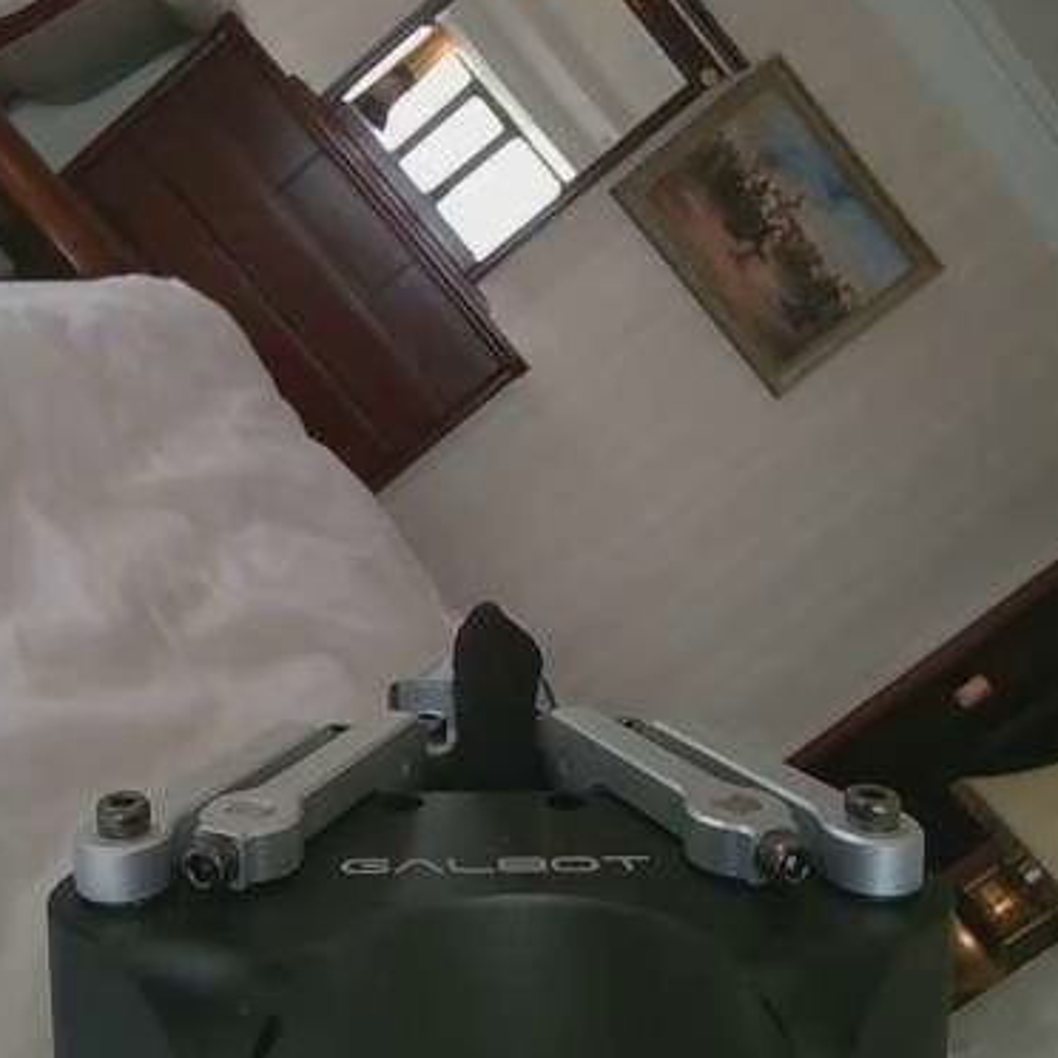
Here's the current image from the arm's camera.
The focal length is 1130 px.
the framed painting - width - 0.82 metres
